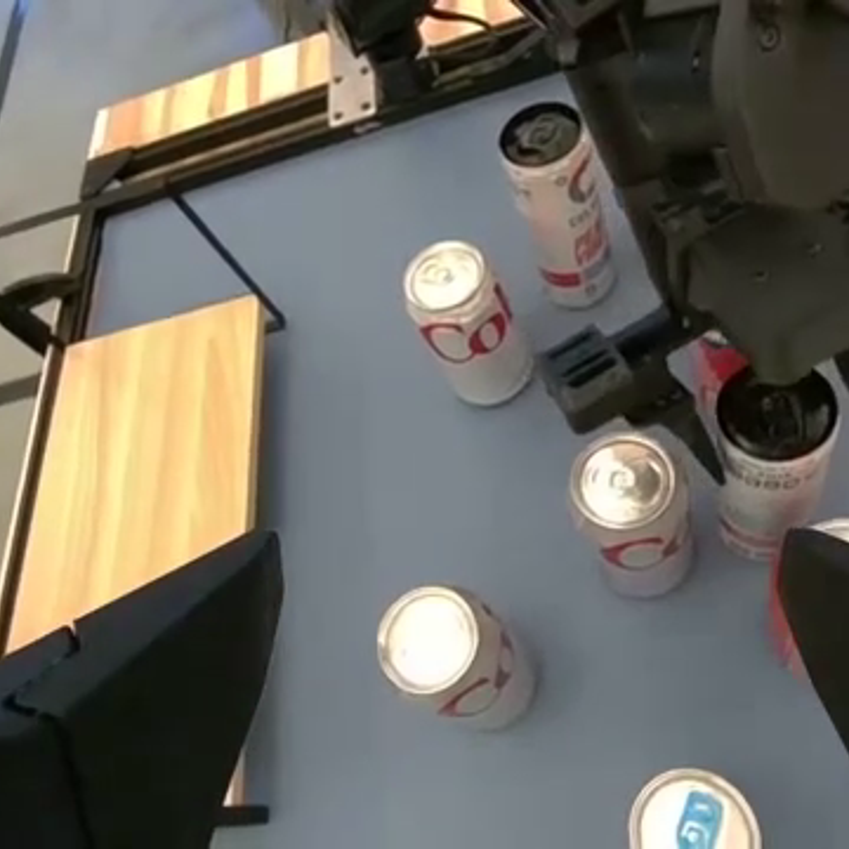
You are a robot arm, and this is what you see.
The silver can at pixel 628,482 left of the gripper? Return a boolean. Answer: False
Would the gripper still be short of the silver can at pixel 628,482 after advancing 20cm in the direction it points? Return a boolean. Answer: True
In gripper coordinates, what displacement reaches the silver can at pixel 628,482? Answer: Right 7.8cm, down 10.7cm and forward 27.4cm
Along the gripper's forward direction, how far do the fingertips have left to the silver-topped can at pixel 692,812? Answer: 14.0cm
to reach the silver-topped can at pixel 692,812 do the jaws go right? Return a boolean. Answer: True
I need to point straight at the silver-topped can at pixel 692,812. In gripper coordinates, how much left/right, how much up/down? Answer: Right 8.4cm and down 19.5cm
